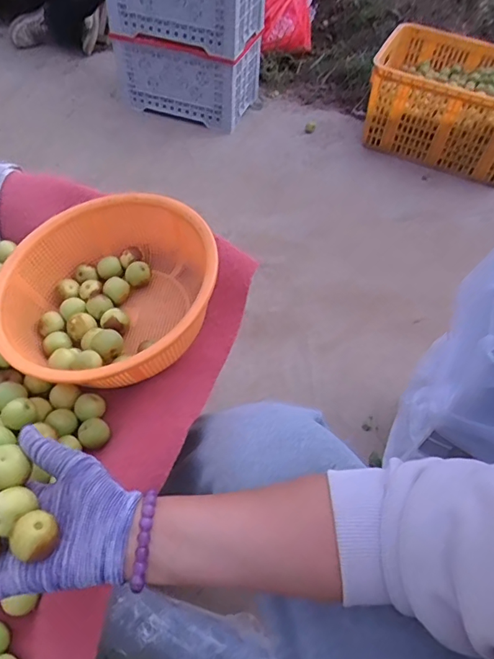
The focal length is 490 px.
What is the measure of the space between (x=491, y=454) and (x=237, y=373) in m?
0.544

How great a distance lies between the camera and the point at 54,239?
61.8 centimetres

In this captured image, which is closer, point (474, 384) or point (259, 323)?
point (474, 384)

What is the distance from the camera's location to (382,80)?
1176mm

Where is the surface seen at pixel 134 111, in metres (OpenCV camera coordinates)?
(-0.349, -0.677, 1.521)

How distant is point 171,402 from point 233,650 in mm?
280

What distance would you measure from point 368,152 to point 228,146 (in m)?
0.410

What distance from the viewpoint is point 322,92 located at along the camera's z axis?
1.463 meters

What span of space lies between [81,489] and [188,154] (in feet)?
4.079

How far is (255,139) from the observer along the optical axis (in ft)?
4.769

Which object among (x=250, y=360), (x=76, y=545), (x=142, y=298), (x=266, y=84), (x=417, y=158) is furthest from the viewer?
(x=266, y=84)

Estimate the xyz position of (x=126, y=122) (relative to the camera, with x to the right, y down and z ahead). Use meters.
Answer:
(-0.347, -0.599, 1.418)

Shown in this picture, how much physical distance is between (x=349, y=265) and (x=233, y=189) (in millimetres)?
406

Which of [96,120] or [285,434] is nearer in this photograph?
[285,434]

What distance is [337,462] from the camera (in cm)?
43.3

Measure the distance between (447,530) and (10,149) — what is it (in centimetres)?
159.9

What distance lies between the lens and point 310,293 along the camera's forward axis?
44.44 inches

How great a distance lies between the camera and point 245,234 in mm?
1432

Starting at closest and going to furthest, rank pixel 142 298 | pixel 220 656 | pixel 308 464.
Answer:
pixel 308 464 < pixel 220 656 < pixel 142 298

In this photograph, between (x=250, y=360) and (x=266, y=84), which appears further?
(x=266, y=84)

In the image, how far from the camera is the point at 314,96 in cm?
147.7

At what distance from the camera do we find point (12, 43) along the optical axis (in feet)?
5.623

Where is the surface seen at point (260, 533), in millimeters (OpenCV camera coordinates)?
(10, 146, 350)
